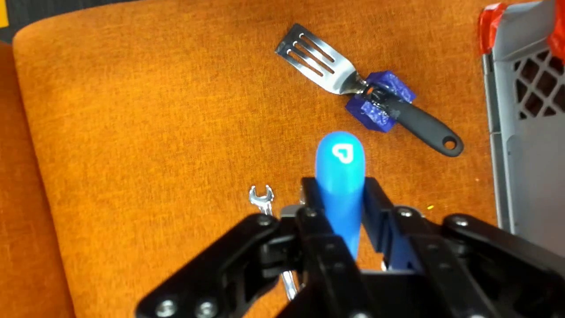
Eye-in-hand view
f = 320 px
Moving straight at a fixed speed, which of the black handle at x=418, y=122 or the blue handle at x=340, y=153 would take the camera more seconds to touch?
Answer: the black handle
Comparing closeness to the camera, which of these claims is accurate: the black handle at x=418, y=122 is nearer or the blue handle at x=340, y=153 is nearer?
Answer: the blue handle is nearer
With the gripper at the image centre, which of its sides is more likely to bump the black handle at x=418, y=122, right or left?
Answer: right
